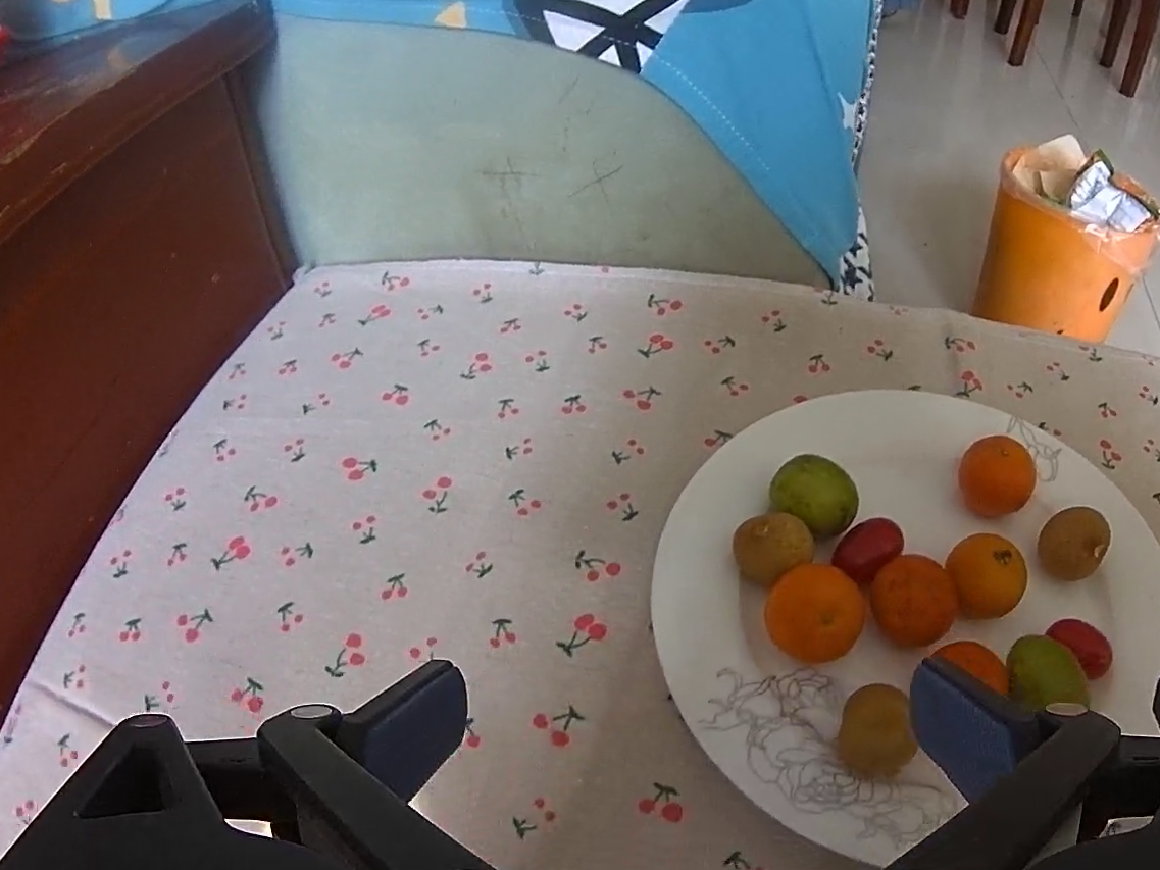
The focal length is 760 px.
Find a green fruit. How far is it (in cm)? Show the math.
Location: (817, 491)
Opposite edges: (778, 469), (854, 518)
Apparent size = √((854 - 778)² + (518 - 469)²) = 90 px
Actual size ≈ 3.3 cm
Distance = focal length × actual size / apparent size = 760 × 3.3 / 90 = 27.9 cm
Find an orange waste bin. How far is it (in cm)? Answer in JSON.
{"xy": [1060, 274], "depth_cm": 70.5}
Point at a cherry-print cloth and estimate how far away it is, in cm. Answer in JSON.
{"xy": [437, 458], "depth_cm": 31.5}
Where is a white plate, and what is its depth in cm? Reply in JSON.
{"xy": [760, 712], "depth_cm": 23.7}
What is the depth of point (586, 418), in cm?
33.3
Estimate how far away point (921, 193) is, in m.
1.17
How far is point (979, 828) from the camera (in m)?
0.07
